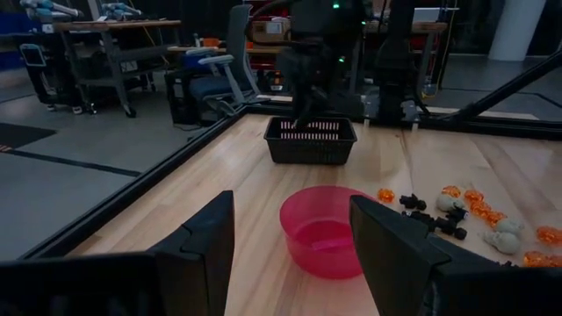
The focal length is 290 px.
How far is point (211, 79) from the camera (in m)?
2.455
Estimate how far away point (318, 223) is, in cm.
36.2
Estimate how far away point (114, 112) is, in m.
3.345
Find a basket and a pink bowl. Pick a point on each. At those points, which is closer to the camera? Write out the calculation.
Basket: pixel (317, 145), depth ~ 47.8 cm
Pink bowl: pixel (314, 209), depth ~ 36.4 cm
Comparison: 36.4 < 47.8
Answer: pink bowl
